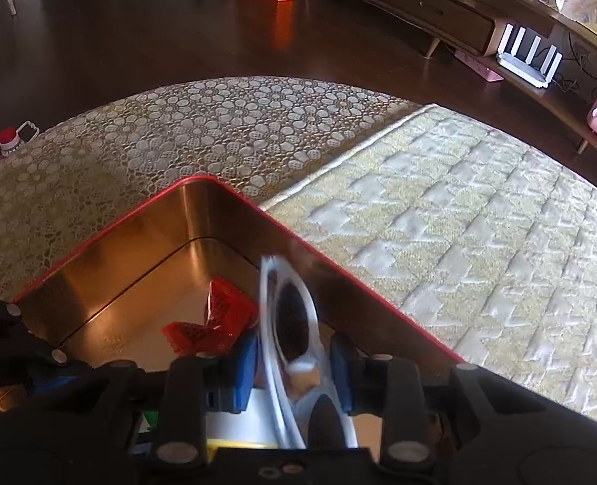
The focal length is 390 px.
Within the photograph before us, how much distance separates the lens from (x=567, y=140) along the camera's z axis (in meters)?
1.347

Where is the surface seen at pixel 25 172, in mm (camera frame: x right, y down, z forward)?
(-233, -61, 273)

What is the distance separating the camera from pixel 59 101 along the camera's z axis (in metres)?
1.189

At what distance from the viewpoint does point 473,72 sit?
1.563 metres

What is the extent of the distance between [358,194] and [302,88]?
159mm

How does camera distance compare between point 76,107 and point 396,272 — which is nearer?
point 396,272

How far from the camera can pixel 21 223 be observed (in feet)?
0.790

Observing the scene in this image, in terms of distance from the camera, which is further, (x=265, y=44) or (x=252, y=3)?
(x=252, y=3)

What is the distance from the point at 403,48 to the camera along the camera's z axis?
1614 mm

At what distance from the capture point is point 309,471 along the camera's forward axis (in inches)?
2.03

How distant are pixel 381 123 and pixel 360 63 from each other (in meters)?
1.285

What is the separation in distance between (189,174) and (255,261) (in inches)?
4.34

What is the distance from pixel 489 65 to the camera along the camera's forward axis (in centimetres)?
132.1

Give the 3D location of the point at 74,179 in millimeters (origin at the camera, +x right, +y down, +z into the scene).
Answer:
(-177, -50, 273)

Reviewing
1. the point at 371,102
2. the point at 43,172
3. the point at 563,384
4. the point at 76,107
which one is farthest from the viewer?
the point at 76,107

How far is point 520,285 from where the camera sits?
251mm

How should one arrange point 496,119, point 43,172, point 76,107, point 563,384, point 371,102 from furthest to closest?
point 496,119, point 76,107, point 371,102, point 43,172, point 563,384

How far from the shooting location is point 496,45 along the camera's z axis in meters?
1.302

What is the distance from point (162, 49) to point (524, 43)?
1518mm

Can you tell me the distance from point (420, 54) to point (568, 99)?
0.704m

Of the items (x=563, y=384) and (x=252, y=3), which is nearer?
(x=563, y=384)

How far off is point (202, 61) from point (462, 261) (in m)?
1.423

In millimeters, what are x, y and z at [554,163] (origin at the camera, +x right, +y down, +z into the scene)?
(273, -86, 349)
